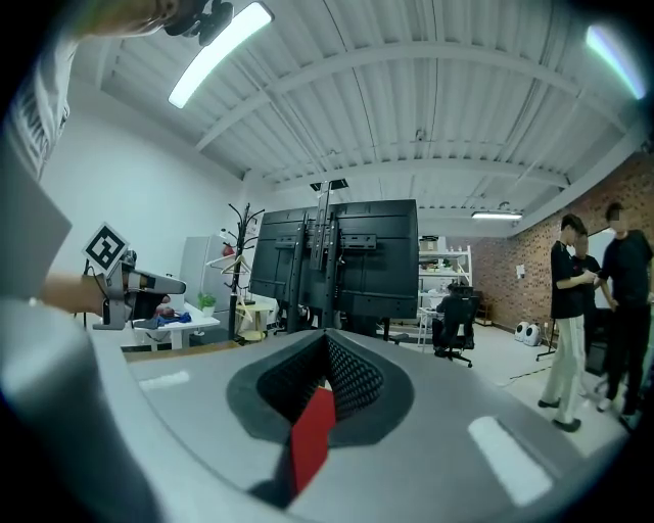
what is distance of the surface at (x=421, y=128) to the camera
I need it in meters. Return JSON.
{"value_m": 1.31}

Camera-to-surface at (x=243, y=134) range? I need it in meters. Return JSON.
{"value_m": 1.57}

Determine the distance from the surface at (x=190, y=298) to the surface at (x=243, y=134). I need it in meters. Return JSON.
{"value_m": 2.11}

What depth does the camera see the surface at (x=224, y=202) at? I need it in meters. Return JSON.
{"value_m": 2.02}

The surface at (x=216, y=304) is how far from the camera? I need it in meters. Return JSON.
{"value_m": 1.42}

Which of the surface at (x=190, y=298) and the surface at (x=391, y=229) is the camera farther from? Return JSON.
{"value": "surface at (x=190, y=298)"}

